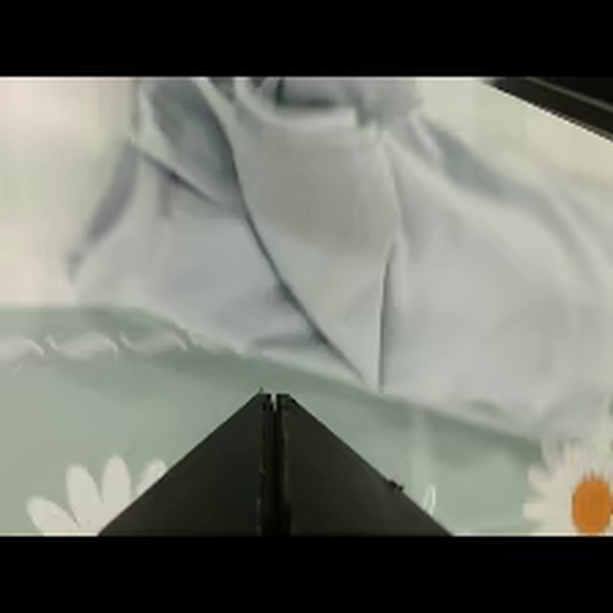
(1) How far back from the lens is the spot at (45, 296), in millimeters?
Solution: ~311 mm.
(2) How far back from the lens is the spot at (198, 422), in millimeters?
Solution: ~340 mm.
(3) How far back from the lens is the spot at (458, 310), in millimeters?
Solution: ~407 mm.
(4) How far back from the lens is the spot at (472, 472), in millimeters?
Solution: ~407 mm.
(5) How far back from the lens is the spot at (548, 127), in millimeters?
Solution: ~436 mm.
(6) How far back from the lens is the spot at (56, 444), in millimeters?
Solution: ~312 mm.
